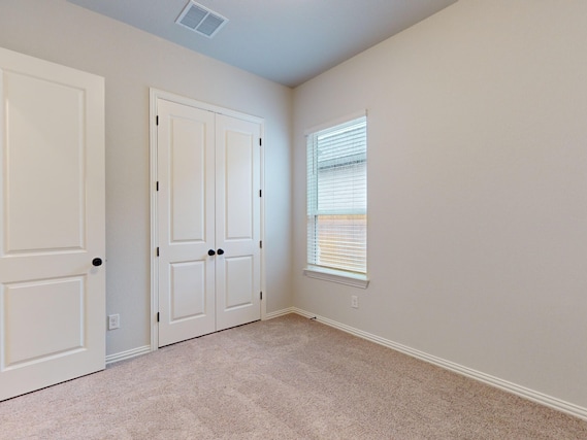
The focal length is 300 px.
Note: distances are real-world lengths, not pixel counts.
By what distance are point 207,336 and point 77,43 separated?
9.21ft

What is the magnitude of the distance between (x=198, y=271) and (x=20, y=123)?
181 cm

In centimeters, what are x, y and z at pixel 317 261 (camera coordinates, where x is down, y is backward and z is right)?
(50, -360, 28)

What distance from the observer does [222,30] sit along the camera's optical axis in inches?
102

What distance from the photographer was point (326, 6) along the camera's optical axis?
235 cm

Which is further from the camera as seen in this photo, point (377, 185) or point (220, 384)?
point (377, 185)

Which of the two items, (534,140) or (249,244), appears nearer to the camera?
(534,140)

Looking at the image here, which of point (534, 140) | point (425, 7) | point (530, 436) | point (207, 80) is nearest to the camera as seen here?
point (530, 436)

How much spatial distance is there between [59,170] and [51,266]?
689 mm

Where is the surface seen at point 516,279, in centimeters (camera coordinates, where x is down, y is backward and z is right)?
(41, -211, 153)

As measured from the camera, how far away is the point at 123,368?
7.59 ft

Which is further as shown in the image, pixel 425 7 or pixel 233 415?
pixel 425 7

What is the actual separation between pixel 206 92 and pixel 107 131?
3.53 ft

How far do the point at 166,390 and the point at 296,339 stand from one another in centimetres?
129

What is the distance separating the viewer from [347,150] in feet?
10.6

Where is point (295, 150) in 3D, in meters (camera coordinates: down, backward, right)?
(-0.88, -3.79, 0.02)

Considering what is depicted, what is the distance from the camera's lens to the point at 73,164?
6.97 ft

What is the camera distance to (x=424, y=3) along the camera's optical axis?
2359mm

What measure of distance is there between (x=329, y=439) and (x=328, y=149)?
271 centimetres

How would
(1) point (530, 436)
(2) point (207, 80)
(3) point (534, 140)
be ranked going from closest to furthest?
1. (1) point (530, 436)
2. (3) point (534, 140)
3. (2) point (207, 80)

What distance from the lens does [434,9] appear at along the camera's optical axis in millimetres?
2439

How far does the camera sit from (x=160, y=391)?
2.02 meters

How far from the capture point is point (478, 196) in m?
2.28
